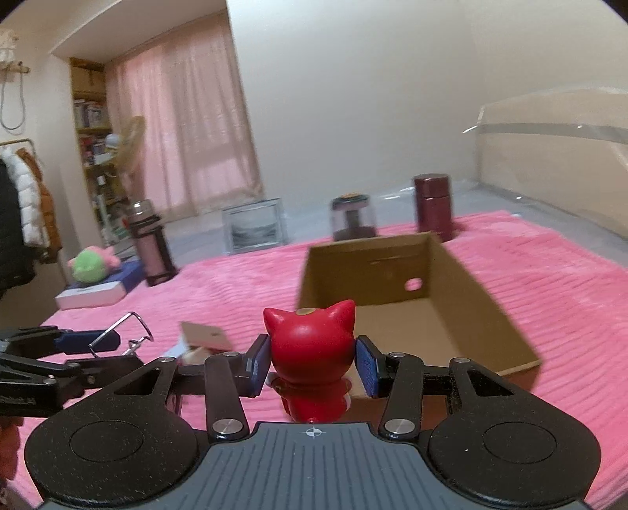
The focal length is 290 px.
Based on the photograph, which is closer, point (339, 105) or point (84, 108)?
point (339, 105)

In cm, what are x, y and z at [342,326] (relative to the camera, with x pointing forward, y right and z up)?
(13.2, 1.4, -2.6)

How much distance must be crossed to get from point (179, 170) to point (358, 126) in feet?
5.03

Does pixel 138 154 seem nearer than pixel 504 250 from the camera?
No

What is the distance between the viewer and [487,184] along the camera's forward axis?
1320 millimetres

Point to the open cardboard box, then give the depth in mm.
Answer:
(487,298), 277 mm

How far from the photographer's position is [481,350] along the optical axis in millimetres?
295

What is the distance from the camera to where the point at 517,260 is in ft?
1.81

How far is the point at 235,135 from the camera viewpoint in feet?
6.72

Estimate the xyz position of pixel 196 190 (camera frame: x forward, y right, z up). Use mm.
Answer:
(2204, -938, 650)

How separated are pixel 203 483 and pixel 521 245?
80.3cm

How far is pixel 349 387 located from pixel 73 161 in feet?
7.93

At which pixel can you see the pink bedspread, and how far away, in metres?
[243, 290], 0.679 metres

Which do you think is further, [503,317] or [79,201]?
[79,201]

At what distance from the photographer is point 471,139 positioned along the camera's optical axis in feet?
4.39

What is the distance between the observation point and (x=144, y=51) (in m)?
1.69

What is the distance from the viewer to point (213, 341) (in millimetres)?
486

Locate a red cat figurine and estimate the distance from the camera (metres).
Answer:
[310,361], 0.122 metres

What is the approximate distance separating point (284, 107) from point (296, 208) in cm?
54.0

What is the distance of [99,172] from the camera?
159.7 centimetres
